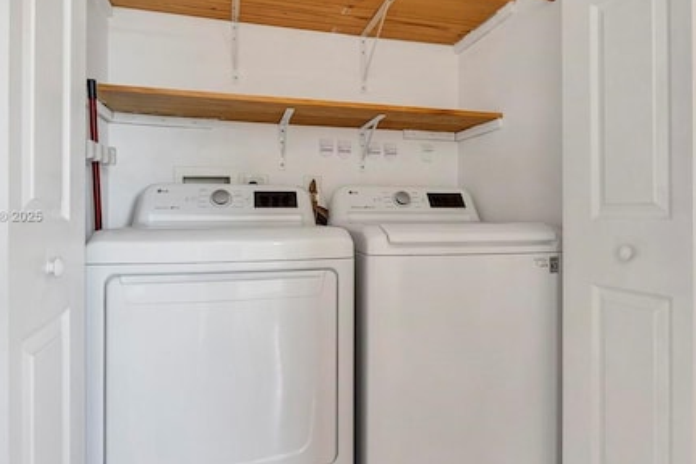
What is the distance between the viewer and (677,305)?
1042 mm

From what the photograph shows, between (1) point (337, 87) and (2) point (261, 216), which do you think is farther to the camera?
(1) point (337, 87)

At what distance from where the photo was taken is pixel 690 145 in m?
0.99

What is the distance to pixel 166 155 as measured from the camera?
1.96 m

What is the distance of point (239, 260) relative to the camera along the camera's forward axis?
1189 mm

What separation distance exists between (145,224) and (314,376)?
881 mm

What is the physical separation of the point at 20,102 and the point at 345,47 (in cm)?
170

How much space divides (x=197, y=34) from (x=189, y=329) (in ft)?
4.64

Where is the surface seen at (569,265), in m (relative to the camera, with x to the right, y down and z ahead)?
(0.67, 0.10, 1.36)

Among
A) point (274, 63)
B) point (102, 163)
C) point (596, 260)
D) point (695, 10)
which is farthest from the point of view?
point (274, 63)

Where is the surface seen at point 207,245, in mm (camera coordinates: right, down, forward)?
(-364, 34, 1169)

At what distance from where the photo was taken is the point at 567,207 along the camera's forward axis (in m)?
1.37

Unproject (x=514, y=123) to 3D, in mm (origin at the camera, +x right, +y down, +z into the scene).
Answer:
(692, -453, 1852)

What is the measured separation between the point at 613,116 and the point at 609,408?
2.59 feet

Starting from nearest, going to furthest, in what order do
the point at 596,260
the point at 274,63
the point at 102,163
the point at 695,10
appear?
1. the point at 695,10
2. the point at 596,260
3. the point at 102,163
4. the point at 274,63

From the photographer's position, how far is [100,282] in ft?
3.66

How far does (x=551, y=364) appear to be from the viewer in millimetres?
1451

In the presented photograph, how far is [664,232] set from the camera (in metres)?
1.07

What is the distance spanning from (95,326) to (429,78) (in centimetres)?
187

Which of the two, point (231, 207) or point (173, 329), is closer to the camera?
point (173, 329)

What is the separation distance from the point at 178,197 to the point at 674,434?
170 cm

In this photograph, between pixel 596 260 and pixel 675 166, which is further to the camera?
pixel 596 260

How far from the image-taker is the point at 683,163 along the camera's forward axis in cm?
101
